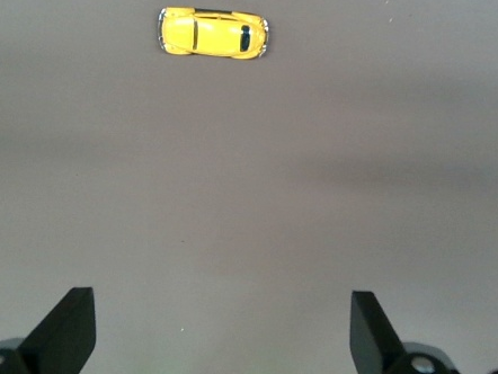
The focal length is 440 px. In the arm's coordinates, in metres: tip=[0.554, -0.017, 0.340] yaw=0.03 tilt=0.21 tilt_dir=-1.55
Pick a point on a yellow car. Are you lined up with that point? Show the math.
Yellow car: at (203, 32)
Where the gripper would land: (242, 98)
Error right in the image ~ -0.037 m
Error up in the image ~ 0.075 m
Image right, in the arm's axes = (cos(yaw), sin(yaw)) = (cos(0.03), sin(0.03)) = (1.000, 0.030)
Image up, in the arm's axes = (-sin(yaw), cos(yaw)) = (-0.030, 1.000)
Move = error right * image right + error up * image up = -0.037 * (1.000, 0.030) + 0.075 * (-0.030, 1.000) = (-0.039, 0.074) m
New position = tip + move = (0.554, -0.017) + (-0.039, 0.074) = (0.515, 0.057) m
Length of the move = sqrt((-0.039)**2 + 0.074**2) = 0.084 m
Lined up (within 0.02 m)? 0.084 >= 0.02, so no
